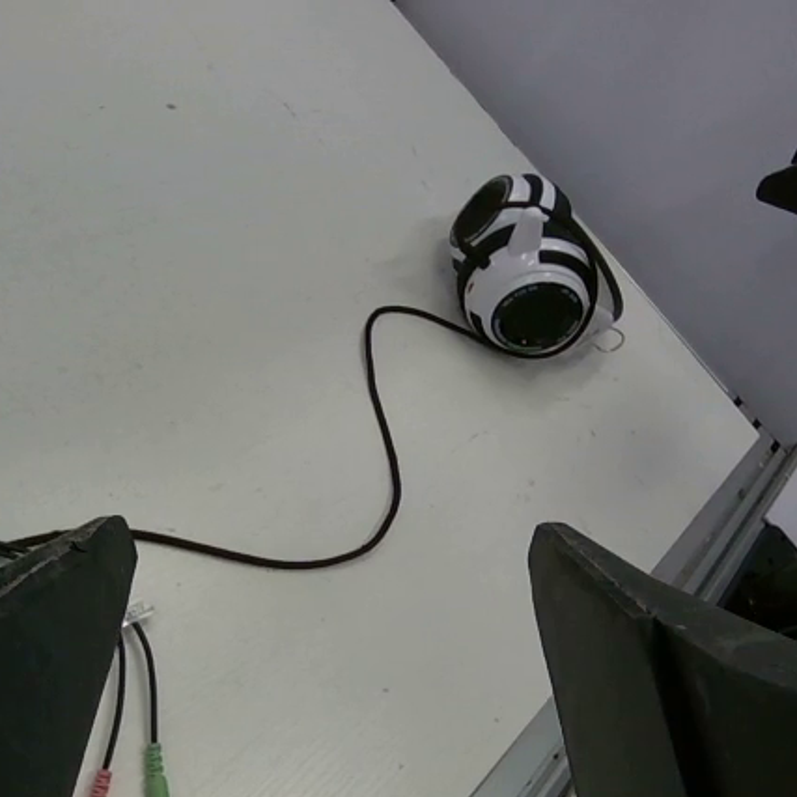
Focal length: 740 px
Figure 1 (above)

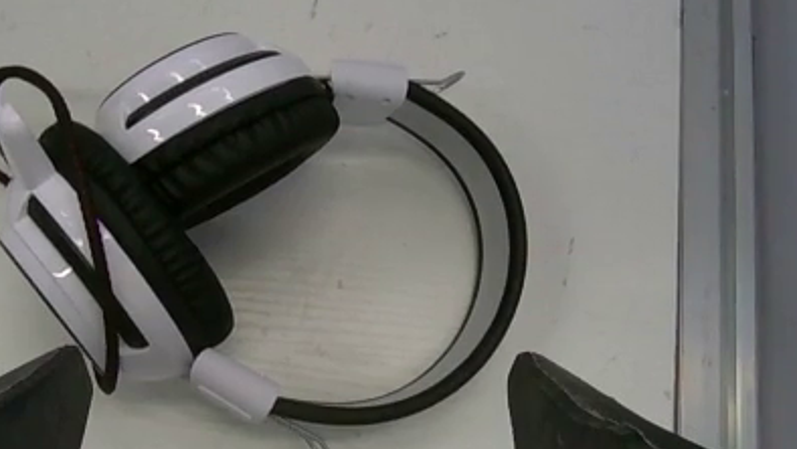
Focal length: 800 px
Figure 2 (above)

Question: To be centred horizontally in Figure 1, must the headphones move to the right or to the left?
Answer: left

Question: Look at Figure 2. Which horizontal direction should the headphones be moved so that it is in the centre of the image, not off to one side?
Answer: right

